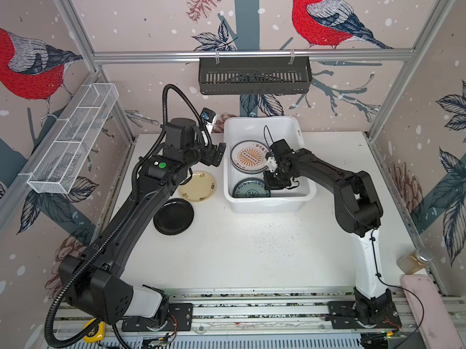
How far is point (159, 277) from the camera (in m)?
0.84
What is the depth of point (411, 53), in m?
0.93
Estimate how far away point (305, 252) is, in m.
0.87
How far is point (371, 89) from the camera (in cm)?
107.9
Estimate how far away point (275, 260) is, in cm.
85.5
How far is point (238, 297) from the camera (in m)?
0.81
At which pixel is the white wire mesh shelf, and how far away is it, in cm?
(53, 174), 70.6 cm
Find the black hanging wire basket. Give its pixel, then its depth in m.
(231, 75), 1.081 m
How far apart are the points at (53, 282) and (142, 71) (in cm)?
78.6
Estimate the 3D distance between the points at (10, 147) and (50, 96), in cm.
21.3
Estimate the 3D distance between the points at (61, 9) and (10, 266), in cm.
76.4
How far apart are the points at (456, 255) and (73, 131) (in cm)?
126.8
